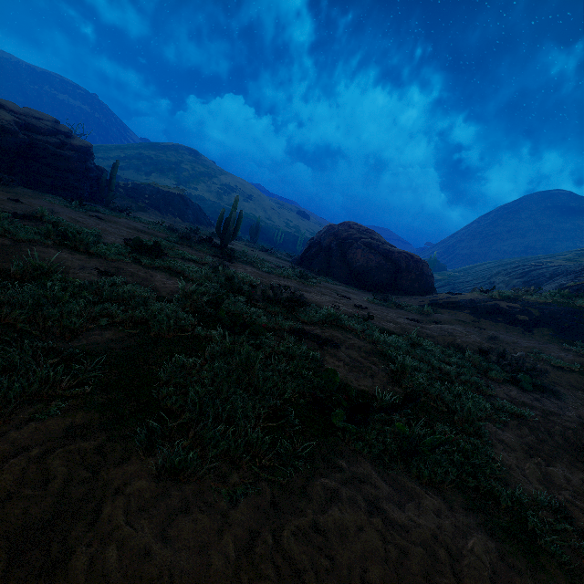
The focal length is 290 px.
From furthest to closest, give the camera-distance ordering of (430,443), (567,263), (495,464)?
(567,263), (495,464), (430,443)

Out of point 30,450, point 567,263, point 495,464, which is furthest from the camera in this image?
point 567,263

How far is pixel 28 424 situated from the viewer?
1821 mm

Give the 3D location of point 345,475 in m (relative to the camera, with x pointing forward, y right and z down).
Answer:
(2.22, 0.41, 1.40)

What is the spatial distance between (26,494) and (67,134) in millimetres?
27010

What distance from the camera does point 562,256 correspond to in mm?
43062

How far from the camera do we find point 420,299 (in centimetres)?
1677

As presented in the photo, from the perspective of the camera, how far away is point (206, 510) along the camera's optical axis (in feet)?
5.40

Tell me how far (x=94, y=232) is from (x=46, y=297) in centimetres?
679

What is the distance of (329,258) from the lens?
2217 centimetres

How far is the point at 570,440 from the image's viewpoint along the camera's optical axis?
14.8ft

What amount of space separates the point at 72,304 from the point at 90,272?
7.45 ft

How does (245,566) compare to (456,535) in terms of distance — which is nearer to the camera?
(245,566)

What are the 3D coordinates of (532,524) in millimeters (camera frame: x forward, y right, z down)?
(2324, 1914, 1848)

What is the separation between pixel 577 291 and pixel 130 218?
26.3 m

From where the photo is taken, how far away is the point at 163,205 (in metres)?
32.2

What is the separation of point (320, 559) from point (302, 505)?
33 centimetres

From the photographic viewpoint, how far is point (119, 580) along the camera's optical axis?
1.23 metres

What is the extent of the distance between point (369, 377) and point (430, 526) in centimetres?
248

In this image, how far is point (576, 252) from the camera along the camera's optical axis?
45.7 metres

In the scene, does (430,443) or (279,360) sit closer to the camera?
(430,443)

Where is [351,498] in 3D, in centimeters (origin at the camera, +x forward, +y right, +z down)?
(204, 42, 144)
